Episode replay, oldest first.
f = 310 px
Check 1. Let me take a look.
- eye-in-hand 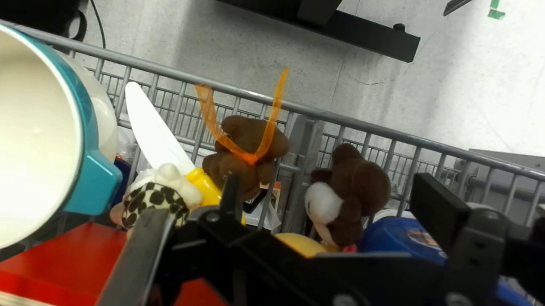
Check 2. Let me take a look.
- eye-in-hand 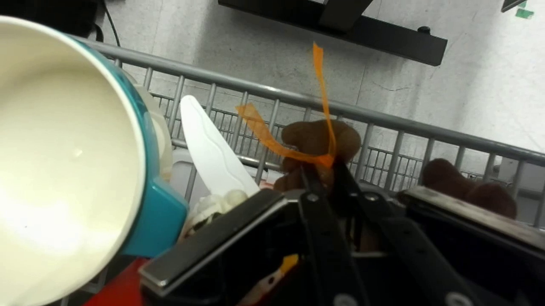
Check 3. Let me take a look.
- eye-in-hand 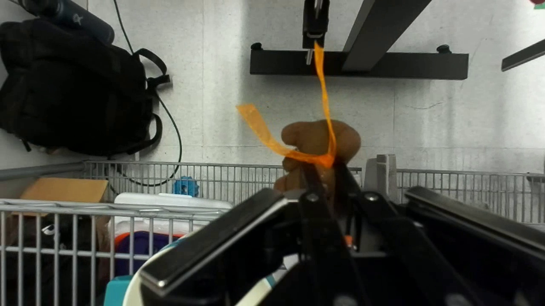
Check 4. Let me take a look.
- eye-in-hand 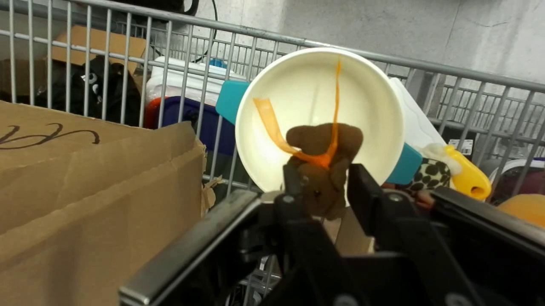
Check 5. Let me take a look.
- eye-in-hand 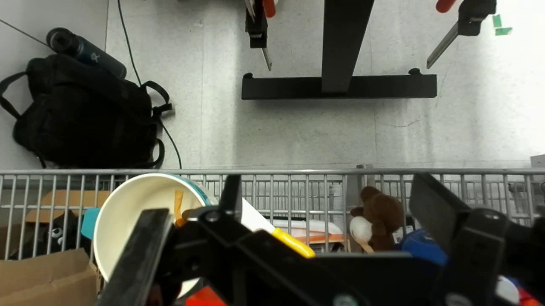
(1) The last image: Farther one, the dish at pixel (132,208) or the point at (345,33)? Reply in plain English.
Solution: I think the point at (345,33).
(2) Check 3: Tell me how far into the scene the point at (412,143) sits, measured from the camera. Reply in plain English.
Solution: Looks like 0.972m.
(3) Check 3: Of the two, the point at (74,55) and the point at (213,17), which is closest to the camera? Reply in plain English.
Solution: Going with the point at (74,55).
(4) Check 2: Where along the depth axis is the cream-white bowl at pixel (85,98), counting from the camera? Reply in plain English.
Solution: It's 0.187m away.
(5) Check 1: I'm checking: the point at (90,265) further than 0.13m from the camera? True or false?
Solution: true
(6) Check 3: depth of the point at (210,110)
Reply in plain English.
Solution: 1.055m from the camera.
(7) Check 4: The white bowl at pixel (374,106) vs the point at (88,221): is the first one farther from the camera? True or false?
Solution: true
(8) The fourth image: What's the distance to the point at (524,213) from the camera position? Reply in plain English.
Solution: Around 0.248m.
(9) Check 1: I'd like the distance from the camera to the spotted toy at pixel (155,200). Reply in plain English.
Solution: Looks like 0.199m.
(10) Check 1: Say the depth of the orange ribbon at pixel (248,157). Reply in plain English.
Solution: Somewhere near 0.204m.
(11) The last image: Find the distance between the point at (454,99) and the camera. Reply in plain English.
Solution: Close to 1.027m.
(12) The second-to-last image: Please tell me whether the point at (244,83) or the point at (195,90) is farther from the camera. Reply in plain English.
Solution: the point at (195,90)
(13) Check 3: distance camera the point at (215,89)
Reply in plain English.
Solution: Maybe 1.051m.
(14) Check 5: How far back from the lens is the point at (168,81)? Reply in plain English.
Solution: About 1.212m.
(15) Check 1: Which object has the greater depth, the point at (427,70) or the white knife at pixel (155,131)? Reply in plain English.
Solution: The point at (427,70) lies farther out.
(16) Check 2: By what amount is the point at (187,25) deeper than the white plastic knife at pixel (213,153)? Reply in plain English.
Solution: 0.723m farther.
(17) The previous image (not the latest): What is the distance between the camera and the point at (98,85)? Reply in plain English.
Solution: About 0.672m.
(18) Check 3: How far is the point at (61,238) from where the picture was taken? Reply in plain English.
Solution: Looks like 0.683m.
